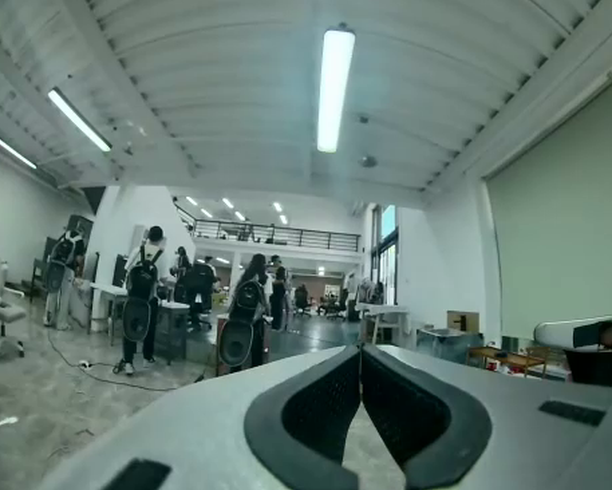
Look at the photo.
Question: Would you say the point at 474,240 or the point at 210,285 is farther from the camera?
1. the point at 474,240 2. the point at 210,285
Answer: 2

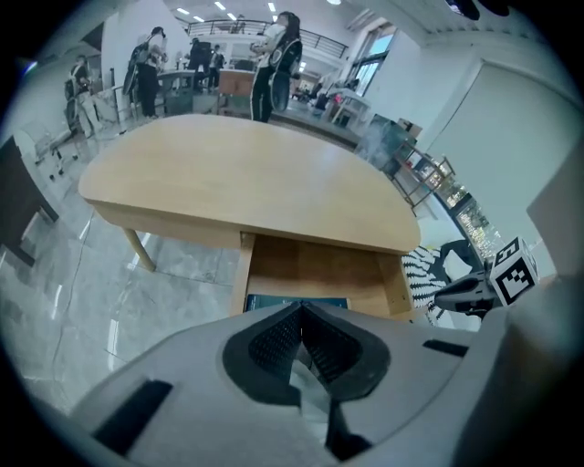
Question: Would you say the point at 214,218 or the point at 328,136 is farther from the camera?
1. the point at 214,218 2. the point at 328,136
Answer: 2

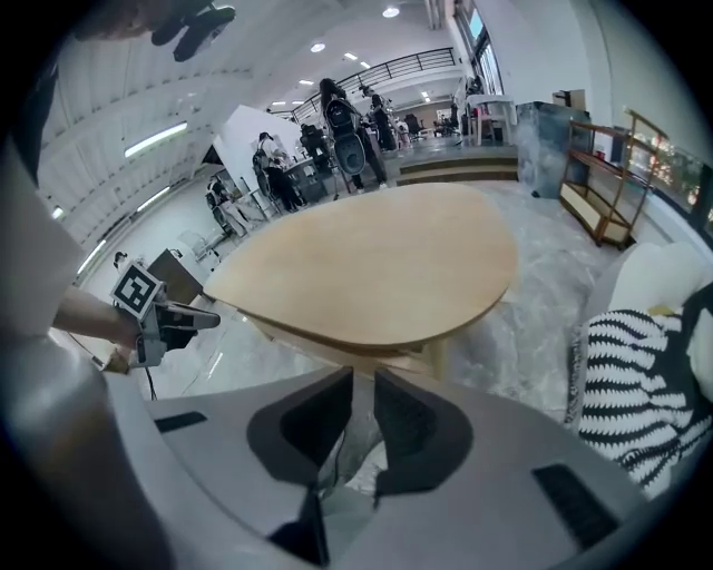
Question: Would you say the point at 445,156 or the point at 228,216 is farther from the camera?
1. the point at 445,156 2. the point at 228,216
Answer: 2

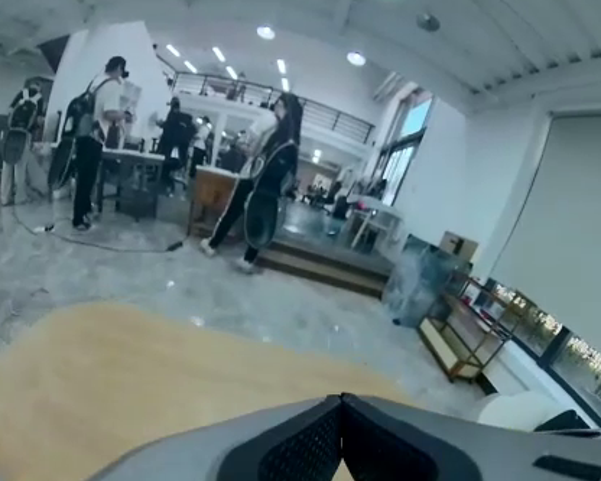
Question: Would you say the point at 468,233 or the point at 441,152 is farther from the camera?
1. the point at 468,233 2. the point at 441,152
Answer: 2

